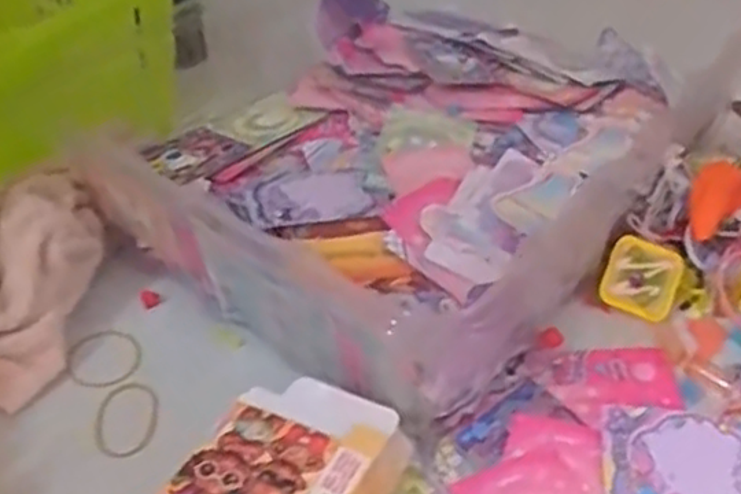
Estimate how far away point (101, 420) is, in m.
0.476
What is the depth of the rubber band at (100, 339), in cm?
51.4
